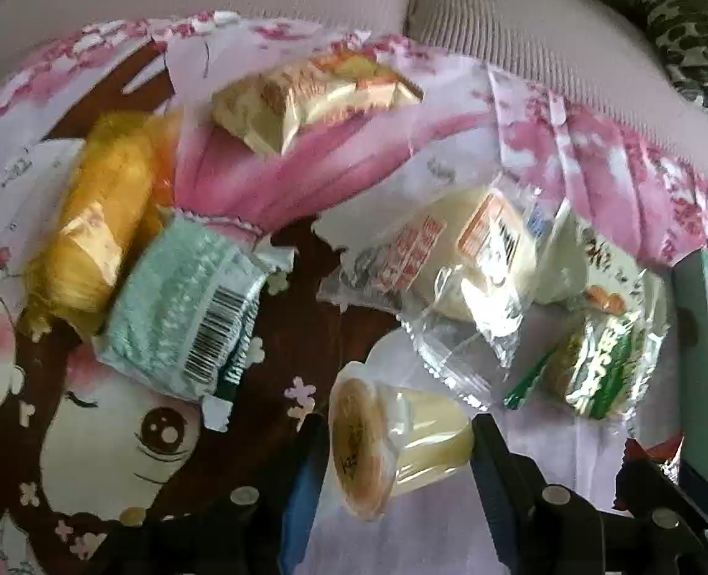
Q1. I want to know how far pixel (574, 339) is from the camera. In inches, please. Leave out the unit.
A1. 5.2

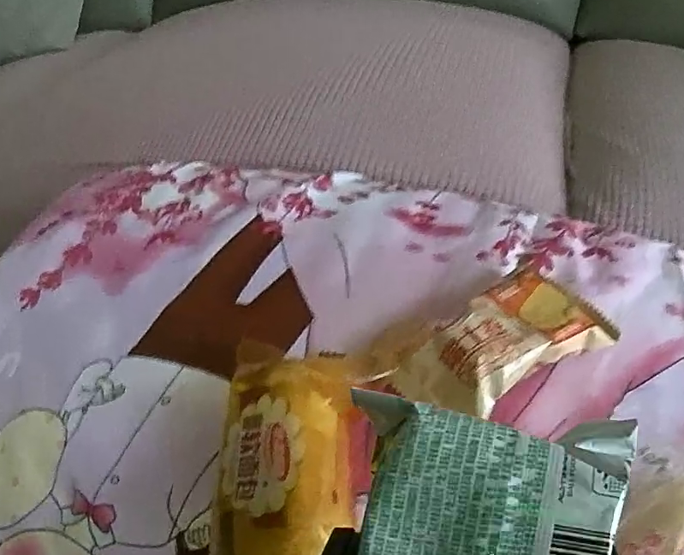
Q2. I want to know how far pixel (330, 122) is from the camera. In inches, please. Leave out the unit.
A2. 17.8

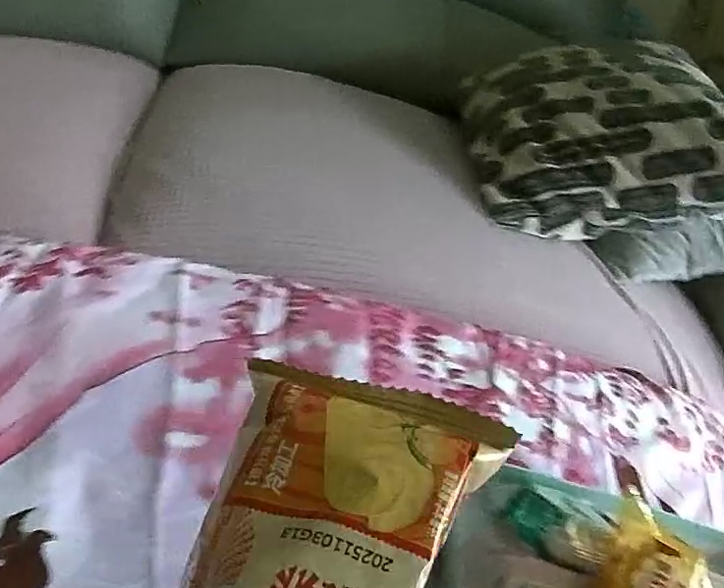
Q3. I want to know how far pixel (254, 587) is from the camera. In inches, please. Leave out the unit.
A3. 3.5

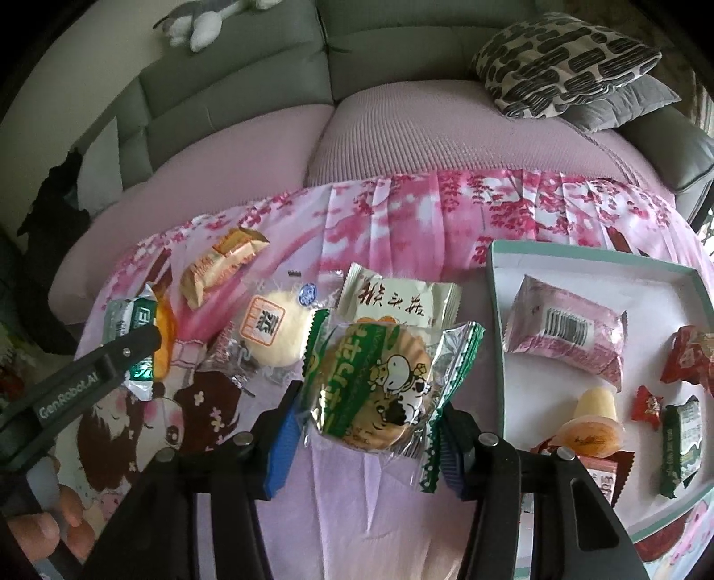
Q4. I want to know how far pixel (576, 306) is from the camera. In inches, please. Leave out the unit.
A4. 5.4

